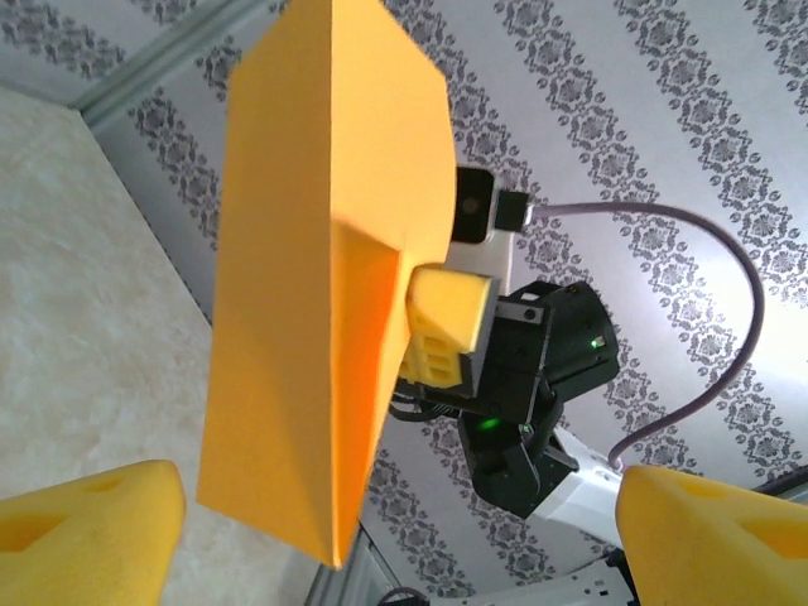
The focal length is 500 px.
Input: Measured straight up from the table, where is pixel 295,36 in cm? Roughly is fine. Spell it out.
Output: Thirty-five centimetres.
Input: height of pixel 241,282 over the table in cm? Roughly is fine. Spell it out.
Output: Twenty-nine centimetres.
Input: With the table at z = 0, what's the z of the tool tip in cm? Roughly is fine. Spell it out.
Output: Thirty-three centimetres.
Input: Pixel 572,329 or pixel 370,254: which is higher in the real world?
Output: Pixel 572,329.
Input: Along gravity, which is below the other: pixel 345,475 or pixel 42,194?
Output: Pixel 42,194.
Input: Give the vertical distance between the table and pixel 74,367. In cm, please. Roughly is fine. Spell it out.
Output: Zero centimetres.
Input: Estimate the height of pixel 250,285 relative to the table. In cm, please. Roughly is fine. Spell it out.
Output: Thirty centimetres.
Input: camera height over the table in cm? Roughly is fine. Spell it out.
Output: Thirty-six centimetres.
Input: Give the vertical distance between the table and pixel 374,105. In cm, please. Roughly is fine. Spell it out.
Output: Thirty-six centimetres.
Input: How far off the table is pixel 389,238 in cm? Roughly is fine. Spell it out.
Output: Thirty-four centimetres.
